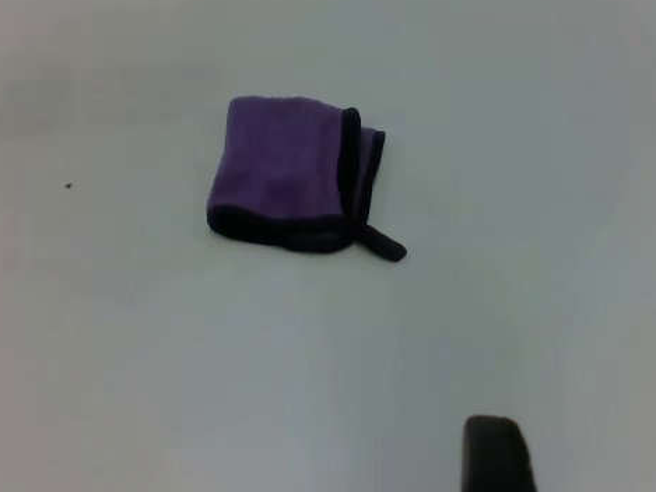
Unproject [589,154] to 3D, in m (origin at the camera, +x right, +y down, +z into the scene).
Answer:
(0.188, -0.066, 0.609)

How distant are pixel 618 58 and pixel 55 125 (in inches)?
16.94

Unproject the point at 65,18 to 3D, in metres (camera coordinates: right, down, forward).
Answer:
(-0.210, -0.182, 0.693)

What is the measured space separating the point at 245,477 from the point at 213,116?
0.274 meters

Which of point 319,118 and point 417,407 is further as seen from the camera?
point 319,118

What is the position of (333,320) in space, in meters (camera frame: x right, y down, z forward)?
(0.004, 0.048, 0.541)

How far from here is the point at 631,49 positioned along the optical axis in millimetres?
665

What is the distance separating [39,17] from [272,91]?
8.04 inches

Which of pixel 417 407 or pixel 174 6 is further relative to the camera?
pixel 174 6

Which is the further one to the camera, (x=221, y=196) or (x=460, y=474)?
(x=221, y=196)

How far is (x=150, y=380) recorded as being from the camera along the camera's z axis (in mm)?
522

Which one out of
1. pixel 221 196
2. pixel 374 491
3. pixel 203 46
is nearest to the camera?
pixel 374 491

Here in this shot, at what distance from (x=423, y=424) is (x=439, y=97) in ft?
0.855

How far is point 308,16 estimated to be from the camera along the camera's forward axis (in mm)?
691

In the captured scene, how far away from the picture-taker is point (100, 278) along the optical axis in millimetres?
562

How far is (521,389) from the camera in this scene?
20.22 inches

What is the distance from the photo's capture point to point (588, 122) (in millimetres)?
625

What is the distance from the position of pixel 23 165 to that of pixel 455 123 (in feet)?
1.023

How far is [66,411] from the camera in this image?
20.20 inches

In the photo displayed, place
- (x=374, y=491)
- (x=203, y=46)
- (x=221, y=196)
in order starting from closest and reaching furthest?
(x=374, y=491)
(x=221, y=196)
(x=203, y=46)

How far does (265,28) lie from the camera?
683mm

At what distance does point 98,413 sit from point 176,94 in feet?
0.833

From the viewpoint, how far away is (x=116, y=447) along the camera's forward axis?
1.642ft
